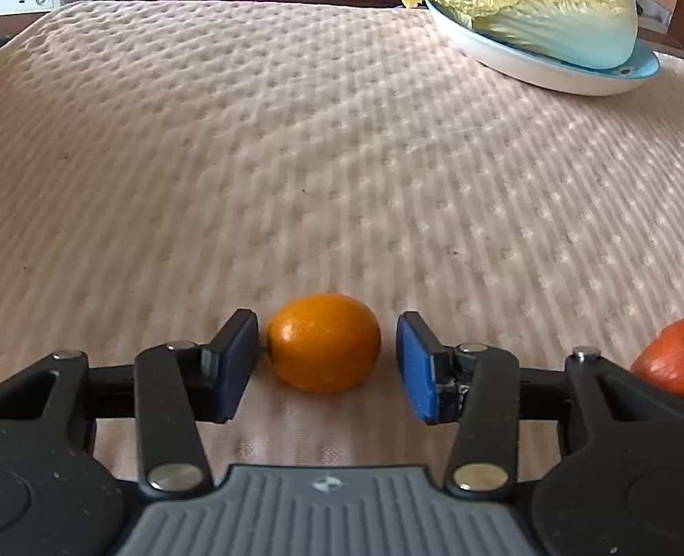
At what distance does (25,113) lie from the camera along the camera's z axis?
247mm

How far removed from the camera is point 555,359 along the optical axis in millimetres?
176

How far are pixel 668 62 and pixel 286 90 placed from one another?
0.43 meters

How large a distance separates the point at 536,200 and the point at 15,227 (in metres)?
0.24

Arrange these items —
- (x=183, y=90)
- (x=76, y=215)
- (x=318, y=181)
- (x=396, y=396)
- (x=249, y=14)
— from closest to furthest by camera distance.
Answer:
(x=396, y=396) < (x=76, y=215) < (x=318, y=181) < (x=183, y=90) < (x=249, y=14)

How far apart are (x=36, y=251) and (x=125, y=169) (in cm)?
6.2

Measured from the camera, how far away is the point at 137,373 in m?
0.09

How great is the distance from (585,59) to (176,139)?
12.04 inches

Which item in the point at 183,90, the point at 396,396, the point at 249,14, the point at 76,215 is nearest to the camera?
the point at 396,396

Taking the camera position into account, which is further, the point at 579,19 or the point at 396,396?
the point at 579,19

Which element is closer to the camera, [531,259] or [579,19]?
[531,259]

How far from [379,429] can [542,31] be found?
0.32 meters

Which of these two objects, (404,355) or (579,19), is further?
(579,19)

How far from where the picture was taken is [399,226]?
0.22 metres

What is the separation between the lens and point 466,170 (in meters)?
0.25

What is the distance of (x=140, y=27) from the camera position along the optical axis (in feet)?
1.12

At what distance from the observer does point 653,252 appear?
22.1 centimetres

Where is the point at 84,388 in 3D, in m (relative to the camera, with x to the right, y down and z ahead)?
(-0.048, 0.022, 0.087)

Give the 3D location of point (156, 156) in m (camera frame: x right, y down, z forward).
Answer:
(-0.089, -0.056, 0.231)

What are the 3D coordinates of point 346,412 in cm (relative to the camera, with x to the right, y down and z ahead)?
(0.1, 4.2, 15.6)

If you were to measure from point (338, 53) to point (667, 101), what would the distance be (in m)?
0.28

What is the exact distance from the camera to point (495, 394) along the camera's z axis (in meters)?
0.09

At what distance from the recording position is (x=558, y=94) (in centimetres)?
32.8
